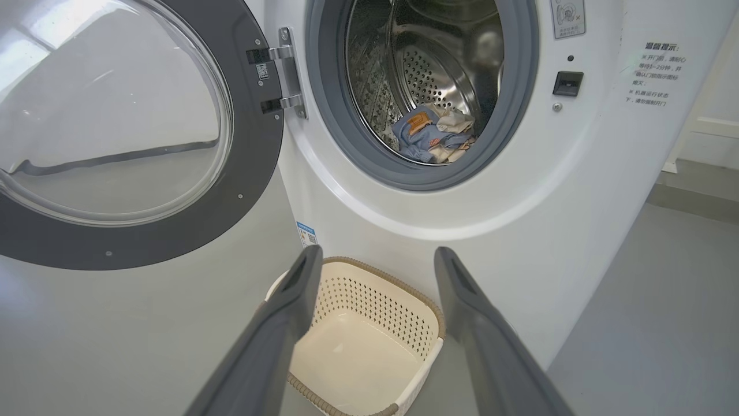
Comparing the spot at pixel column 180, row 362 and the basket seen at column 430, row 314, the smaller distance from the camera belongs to the basket seen at column 430, row 314.
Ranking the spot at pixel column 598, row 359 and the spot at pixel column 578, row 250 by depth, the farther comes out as the spot at pixel column 598, row 359.
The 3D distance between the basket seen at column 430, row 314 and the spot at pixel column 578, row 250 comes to 22.5 cm.
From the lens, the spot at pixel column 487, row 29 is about 54.4 cm away.
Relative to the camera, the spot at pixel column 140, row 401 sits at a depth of 47.0 cm.
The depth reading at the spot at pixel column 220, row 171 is 43.3 cm.
